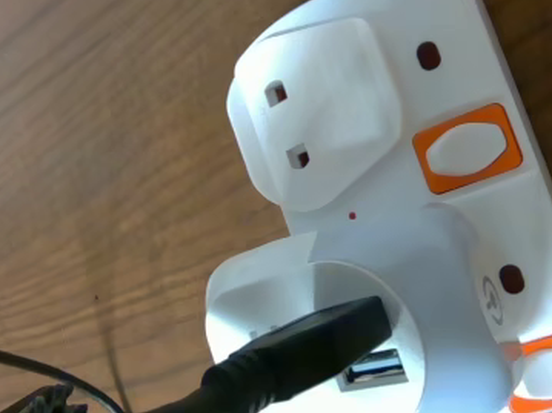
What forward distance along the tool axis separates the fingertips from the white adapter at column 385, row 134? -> It's 1.8 inches.
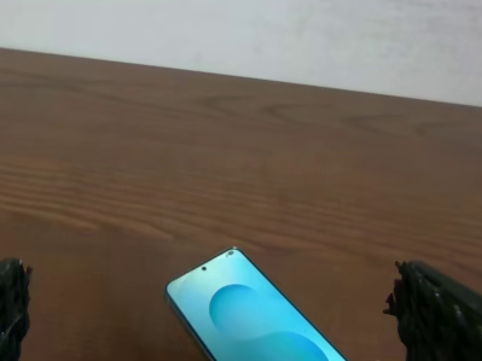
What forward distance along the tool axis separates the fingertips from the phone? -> It's 4.2 inches.
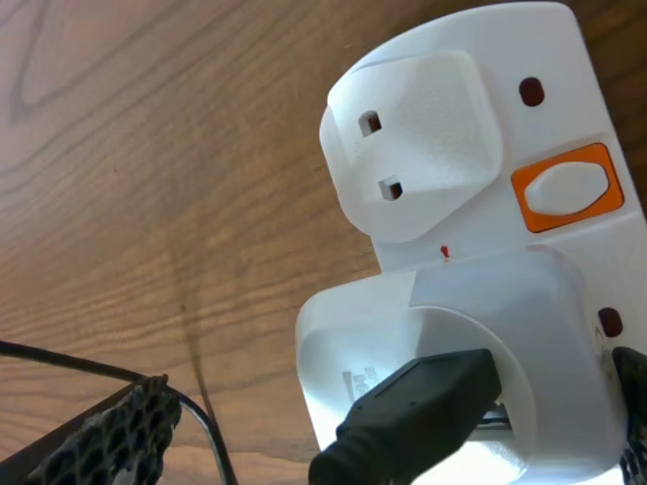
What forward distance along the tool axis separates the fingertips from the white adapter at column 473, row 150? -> It's 1.2 inches.
